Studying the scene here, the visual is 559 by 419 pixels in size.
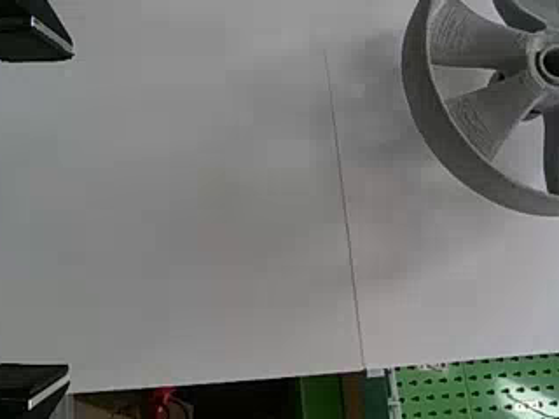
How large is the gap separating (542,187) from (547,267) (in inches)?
3.84

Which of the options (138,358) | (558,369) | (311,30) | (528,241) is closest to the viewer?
(138,358)

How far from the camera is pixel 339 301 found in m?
0.445

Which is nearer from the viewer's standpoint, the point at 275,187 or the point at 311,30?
the point at 275,187

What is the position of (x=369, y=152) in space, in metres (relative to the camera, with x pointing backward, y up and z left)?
(-0.476, 0.071, -0.111)

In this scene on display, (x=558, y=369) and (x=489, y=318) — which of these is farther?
(x=558, y=369)

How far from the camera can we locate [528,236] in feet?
1.517

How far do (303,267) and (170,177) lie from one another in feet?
0.649

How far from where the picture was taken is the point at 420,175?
1.549ft

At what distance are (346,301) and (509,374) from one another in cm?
116.7

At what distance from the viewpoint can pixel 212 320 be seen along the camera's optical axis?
437 mm

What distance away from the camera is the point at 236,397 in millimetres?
1225

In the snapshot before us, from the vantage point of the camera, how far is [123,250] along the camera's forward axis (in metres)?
0.448

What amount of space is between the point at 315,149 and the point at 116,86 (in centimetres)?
27.2

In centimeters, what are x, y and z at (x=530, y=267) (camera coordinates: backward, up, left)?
(-45.6, -6.9, -29.6)

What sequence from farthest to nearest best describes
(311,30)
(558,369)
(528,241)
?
(558,369) > (311,30) > (528,241)

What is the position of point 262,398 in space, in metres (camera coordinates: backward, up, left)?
(-1.228, -0.624, 0.056)

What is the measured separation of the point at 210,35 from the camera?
1.637ft

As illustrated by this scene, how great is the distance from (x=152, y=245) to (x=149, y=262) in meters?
0.021

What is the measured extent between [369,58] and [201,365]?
0.436 meters

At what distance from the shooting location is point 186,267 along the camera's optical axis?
0.446 meters

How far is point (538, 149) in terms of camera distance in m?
0.481

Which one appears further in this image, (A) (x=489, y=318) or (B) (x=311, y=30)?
(B) (x=311, y=30)
